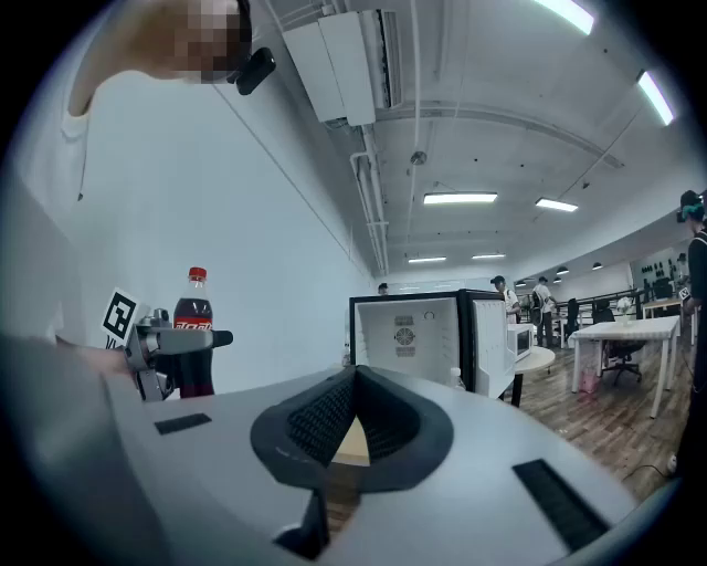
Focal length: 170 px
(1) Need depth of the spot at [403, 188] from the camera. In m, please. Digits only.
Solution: 2.92
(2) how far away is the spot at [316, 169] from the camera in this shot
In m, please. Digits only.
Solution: 1.50
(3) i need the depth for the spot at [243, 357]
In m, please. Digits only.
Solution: 0.65
